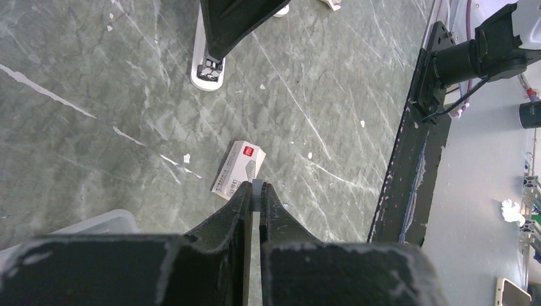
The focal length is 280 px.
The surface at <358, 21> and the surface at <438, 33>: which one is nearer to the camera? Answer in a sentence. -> The surface at <358, 21> is the nearer one.
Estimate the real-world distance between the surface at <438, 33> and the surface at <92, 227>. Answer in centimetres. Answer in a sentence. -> They're about 60 centimeters apart.
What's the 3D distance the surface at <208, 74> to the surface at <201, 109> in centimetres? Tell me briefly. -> Just about 3 centimeters.
